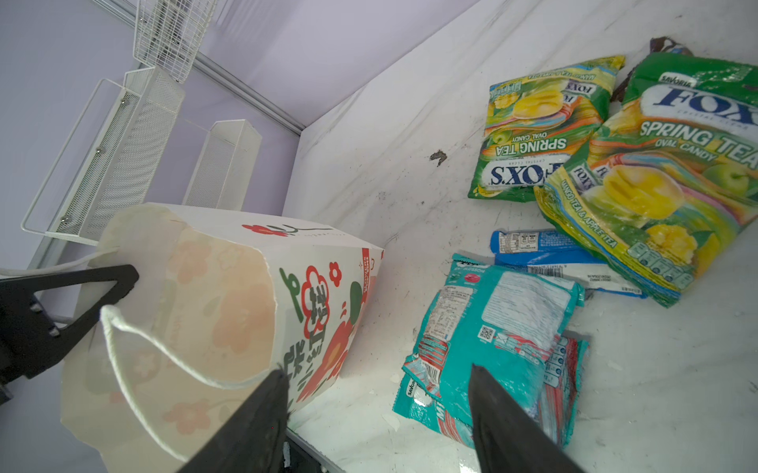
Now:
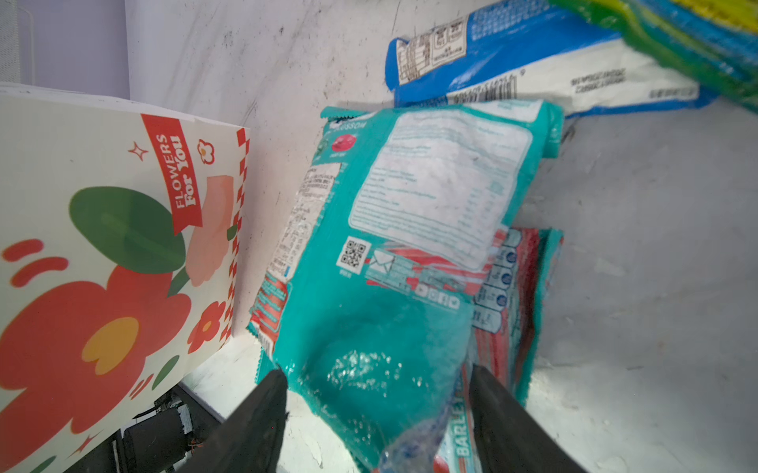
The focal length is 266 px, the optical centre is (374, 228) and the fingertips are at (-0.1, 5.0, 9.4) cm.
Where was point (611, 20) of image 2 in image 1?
[600, 257]
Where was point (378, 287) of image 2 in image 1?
[501, 349]
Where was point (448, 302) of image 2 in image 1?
[533, 360]
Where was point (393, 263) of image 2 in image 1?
[507, 339]
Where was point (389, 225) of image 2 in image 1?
[504, 323]
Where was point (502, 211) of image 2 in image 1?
[557, 326]
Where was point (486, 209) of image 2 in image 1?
[550, 324]
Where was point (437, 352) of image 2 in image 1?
[528, 384]
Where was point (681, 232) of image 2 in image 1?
[646, 352]
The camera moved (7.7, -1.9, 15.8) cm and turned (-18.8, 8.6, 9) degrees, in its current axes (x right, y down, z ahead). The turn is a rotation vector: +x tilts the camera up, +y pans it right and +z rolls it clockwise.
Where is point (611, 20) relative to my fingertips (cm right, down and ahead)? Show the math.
In image 1: (600, 257)
Lens distortion: small, but non-square pixels can throw off triangulation
Depth by eye: about 8.8 cm
Right of the camera: about 7.9 cm
Down from the camera: about -6.5 cm
Offset = (right, down, depth) - fingertips = (7.9, -6.5, 8.8) - (-0.1, 5.0, 9.4) = (8.0, -11.5, -0.6) cm
Between the fingers? no
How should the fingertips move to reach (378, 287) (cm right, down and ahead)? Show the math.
In image 1: (501, 349)
Lens distortion: small
With the camera's turn undone = (501, 349) rotated by (18.8, -8.6, -9) degrees = (456, 236)
Parallax in x = 456 - 378 = 78 px
Pixels from centre = 456 - 374 = 82 px
Depth = (focal length * move right - pixels from centre * move ahead) / parallax = (266 * 7.7 - 82 * 15.8) / 78 = (2048.2 - 1295.6) / 78 = 752.6 / 78 = 9.6 cm
Right of the camera = (x - centre x) * depth / focal length = (378 - 374) * 9.6 / 266 = 0.1 cm
Down from the camera = (y - centre y) * depth / focal length = (287 - 228) * 9.6 / 266 = 2.1 cm
Offset = (right, down, depth) - fingertips = (0.1, 2.1, 9.6) - (-0.1, 5.0, 9.4) = (0.2, -2.9, 0.2) cm
Between the fingers? no
